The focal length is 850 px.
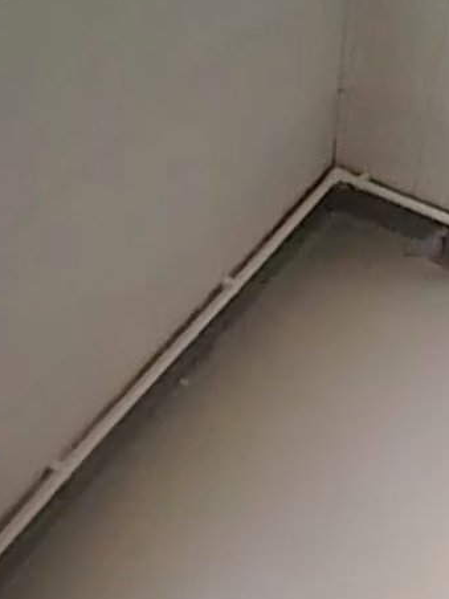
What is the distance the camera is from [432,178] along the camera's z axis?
72.58 inches

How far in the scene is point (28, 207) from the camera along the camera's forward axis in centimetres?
162.7

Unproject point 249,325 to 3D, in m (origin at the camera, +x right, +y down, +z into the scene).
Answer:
(0.058, 0.058, 1.934)

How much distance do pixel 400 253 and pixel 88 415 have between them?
839mm

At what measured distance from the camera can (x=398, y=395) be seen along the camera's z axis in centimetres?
197.9

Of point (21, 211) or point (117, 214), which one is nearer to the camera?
point (21, 211)

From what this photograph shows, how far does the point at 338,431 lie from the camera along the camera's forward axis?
197.5 centimetres

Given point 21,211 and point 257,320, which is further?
point 257,320

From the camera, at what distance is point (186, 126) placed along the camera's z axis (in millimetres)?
1711

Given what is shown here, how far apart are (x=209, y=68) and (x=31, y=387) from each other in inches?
26.47

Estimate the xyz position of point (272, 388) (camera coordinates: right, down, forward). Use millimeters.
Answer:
(111, 205, 1966)

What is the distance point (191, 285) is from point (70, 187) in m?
0.421

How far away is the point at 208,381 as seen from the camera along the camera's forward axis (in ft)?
6.267

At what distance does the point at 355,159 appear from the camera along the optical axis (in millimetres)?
1905

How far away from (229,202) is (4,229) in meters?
0.537

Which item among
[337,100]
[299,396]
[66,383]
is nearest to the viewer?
[66,383]

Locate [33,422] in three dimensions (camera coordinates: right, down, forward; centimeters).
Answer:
(-33.4, 21.5, 153.8)

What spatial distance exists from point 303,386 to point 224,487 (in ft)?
0.976

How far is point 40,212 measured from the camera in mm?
1662

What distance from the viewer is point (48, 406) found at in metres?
1.539

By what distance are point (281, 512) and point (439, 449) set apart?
15.28 inches

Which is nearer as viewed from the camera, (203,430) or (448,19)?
(448,19)

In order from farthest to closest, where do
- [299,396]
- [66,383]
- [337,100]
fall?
[299,396] > [337,100] > [66,383]
